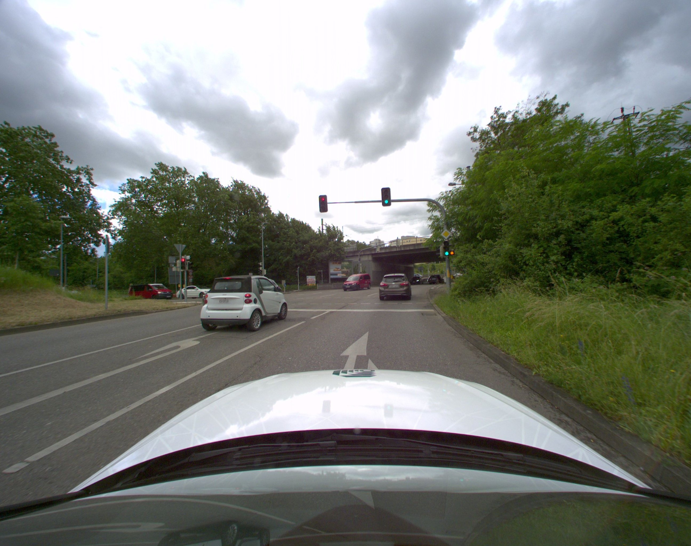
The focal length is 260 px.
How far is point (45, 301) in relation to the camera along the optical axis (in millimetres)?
11007

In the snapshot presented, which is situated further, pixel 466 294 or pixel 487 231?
pixel 487 231

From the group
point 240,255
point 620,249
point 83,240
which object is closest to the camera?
point 620,249

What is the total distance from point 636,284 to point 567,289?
1252 mm

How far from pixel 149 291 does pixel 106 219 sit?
9568 mm

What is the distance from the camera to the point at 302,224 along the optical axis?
4442 centimetres

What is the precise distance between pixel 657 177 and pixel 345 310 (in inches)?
415

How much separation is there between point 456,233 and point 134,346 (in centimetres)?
1338

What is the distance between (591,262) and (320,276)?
3598 cm

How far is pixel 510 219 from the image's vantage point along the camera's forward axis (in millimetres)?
7933

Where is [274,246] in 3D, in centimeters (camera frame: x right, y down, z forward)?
(-1203, -394, 4119)

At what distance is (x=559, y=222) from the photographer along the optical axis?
709cm

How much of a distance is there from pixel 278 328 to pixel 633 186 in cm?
1048

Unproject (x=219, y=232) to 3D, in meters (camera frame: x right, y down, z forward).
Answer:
(-19.91, -5.81, 39.24)

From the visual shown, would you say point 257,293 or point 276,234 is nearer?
point 257,293

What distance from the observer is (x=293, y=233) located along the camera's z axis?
41.4 m

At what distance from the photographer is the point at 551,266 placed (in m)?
6.88

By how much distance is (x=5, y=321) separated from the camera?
7828 mm

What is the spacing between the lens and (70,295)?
14.5 metres

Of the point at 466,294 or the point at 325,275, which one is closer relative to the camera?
the point at 466,294

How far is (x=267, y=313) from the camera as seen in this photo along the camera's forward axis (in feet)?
26.3

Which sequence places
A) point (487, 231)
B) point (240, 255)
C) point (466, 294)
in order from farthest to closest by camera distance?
point (240, 255), point (487, 231), point (466, 294)

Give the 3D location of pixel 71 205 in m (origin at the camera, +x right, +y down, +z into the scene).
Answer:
(-30.26, -7.00, 28.02)
